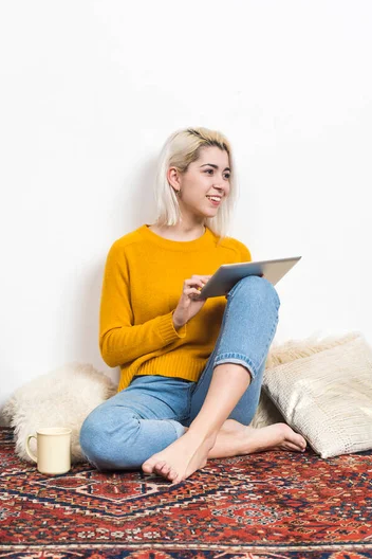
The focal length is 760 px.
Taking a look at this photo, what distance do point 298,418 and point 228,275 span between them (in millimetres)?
499

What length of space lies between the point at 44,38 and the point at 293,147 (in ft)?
2.74

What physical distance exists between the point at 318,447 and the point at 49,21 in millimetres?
1463

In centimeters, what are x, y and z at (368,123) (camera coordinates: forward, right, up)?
(244, 59, 50)

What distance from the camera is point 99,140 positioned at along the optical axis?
233cm

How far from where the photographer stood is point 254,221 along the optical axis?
7.89 ft

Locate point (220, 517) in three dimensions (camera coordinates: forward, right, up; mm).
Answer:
(1406, 63, -437)

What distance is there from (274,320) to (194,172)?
509 millimetres

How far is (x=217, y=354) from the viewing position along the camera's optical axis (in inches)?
70.4

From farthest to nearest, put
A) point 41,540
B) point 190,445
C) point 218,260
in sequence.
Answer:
point 218,260 → point 190,445 → point 41,540

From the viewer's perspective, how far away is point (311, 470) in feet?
5.88

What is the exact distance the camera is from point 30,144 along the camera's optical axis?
7.56 ft

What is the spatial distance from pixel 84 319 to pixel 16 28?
904 millimetres

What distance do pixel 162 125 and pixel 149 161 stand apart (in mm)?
117

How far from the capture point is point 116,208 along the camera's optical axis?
2.35m

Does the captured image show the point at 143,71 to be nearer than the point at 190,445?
No

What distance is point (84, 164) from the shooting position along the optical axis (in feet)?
7.63

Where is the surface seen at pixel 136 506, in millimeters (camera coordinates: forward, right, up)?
(1468, -95, -436)

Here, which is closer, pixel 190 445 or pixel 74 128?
pixel 190 445

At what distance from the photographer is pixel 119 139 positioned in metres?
2.33

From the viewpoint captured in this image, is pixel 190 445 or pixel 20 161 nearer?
pixel 190 445

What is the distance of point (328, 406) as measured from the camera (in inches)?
80.8

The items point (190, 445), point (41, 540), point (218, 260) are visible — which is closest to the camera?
point (41, 540)
